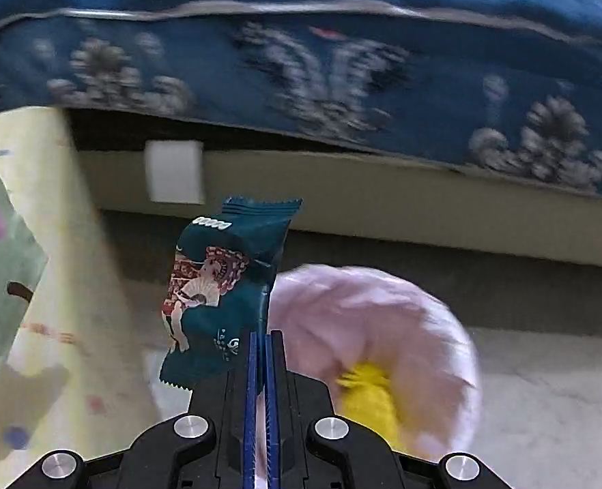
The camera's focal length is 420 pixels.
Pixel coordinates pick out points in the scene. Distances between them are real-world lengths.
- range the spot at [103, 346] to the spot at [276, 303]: 0.18 m
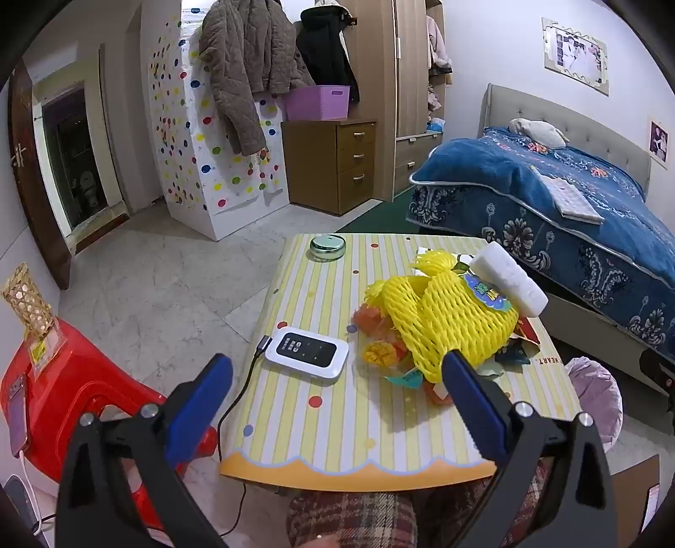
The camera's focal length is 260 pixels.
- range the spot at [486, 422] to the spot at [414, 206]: 0.74 m
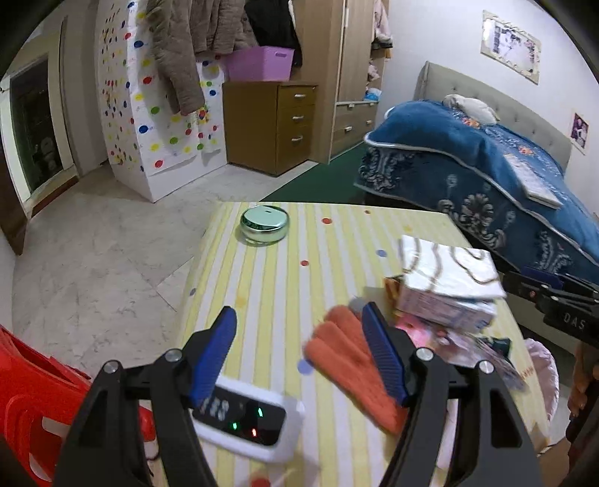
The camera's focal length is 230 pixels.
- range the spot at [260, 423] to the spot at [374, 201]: 0.60 m
